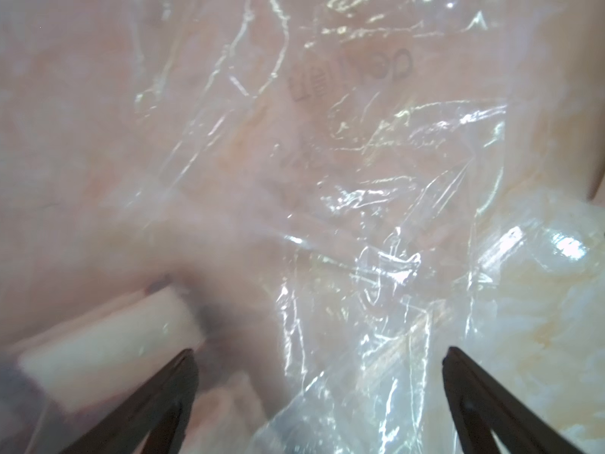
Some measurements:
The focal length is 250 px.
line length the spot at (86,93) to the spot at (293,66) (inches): 5
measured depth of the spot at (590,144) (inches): 4
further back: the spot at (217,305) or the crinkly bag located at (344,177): spot at (217,305)
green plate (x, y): No green plate visible
